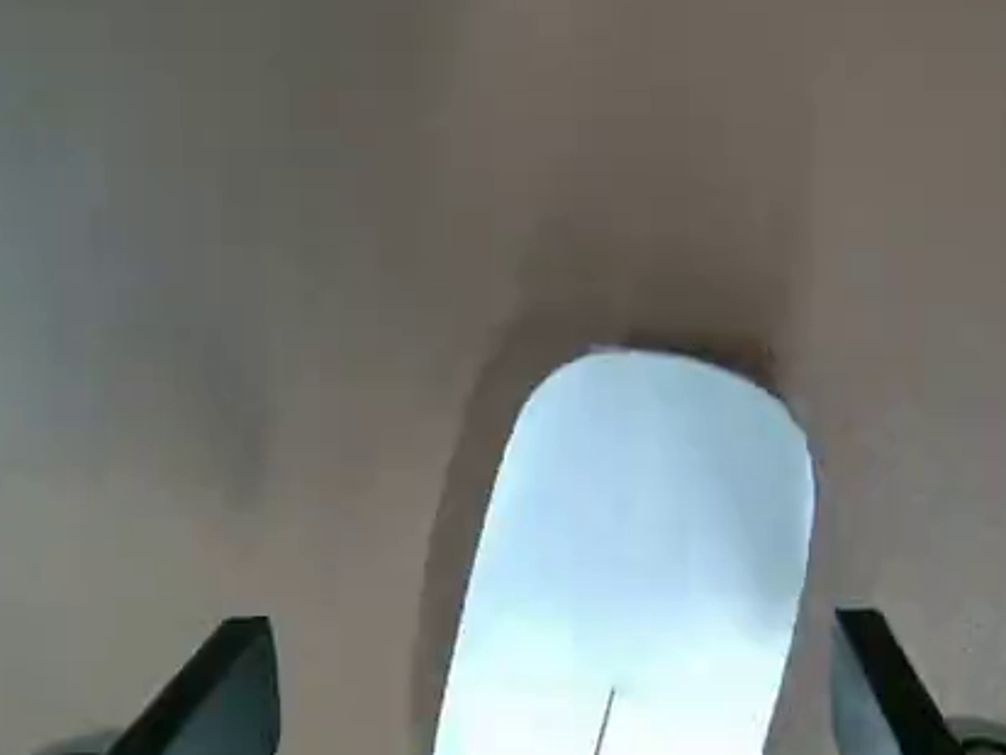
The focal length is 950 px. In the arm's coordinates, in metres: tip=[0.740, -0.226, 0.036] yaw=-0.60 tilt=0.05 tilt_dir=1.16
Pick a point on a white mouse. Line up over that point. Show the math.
White mouse: pixel (619, 600)
Spot straight below the gripper: (565, 605)
Gap right in the image ≈ 0.009 m
Gap up in the image ≈ 0.001 m
Image right, in the arm's axes = (cos(yaw), sin(yaw)) = (cos(-0.60), sin(-0.60)) = (0.825, -0.565)
Image up, in the arm's axes = (-sin(yaw), cos(yaw)) = (0.565, 0.825)
Move = gap right × image right + gap up × image up = 0.009 × (0.825, -0.565) + 0.001 × (0.565, 0.825) = (0.008, -0.004) m
Target = tip + move = (0.740, -0.226) + (0.008, -0.004) = (0.748, -0.230) m
Length of the move = √(0.008² + (-0.004)²) = 0.009 m
Lined up before moving (within 0.02 m)? 0.009 < 0.02, so yes
